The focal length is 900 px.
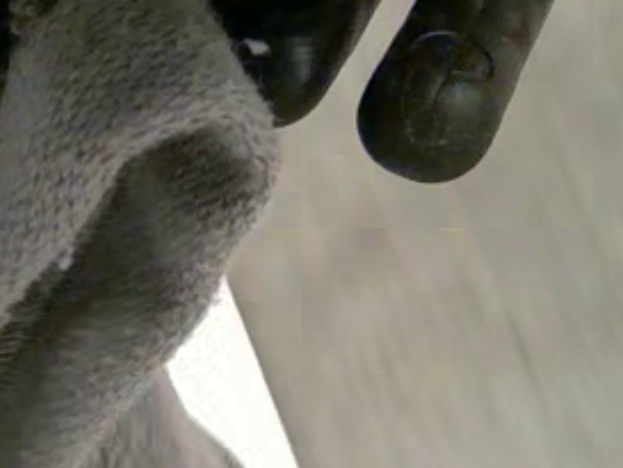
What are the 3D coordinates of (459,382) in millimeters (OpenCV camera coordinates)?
(92, 95, 612)

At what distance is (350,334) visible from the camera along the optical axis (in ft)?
2.101

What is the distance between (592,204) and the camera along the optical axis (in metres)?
0.596

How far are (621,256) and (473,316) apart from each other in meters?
0.095

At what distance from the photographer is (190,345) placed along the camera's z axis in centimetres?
58.0

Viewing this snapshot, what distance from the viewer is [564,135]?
0.607m

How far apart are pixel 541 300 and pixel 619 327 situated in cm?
4.6

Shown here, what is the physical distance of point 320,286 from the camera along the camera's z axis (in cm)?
65.2

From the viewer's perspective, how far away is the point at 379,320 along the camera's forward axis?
635 mm

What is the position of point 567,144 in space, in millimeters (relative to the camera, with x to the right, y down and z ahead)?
(159, -57, 606)

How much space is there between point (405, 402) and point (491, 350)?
0.066 m

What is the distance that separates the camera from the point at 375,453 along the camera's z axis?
62.5 centimetres

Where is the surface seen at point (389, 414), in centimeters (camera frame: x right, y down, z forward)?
(4.9, 11.9, 62.4)

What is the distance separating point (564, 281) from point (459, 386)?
0.093 m

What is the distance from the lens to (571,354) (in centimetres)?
59.0

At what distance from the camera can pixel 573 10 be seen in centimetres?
61.4

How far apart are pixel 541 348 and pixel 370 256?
124mm
